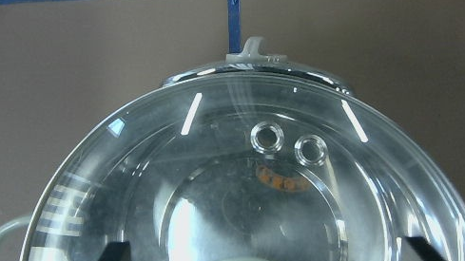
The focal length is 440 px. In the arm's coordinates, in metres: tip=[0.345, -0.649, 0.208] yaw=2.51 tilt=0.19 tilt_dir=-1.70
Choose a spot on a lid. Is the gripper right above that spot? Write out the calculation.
Lid: at (258, 168)
Going straight down, the gripper lands at: (267, 193)
Offset right in the image: about -0.005 m
Offset up in the image: about 0.016 m
Image right, in the arm's axes = (cos(yaw), sin(yaw)) = (cos(2.51), sin(2.51)) = (-0.807, 0.590)
Image up, in the arm's axes = (-sin(yaw), cos(yaw)) = (-0.590, -0.807)
Move = offset right * image right + offset up * image up = -0.005 * (-0.807, 0.590) + 0.016 * (-0.590, -0.807) = (-0.005, -0.016) m
Target = tip + move = (0.345, -0.649) + (-0.005, -0.016) = (0.340, -0.665) m
Length of the move = sqrt((-0.005)^2 + (-0.016)^2) = 0.017 m
Lined up (within 0.02 m)? 0.017 < 0.02, so yes
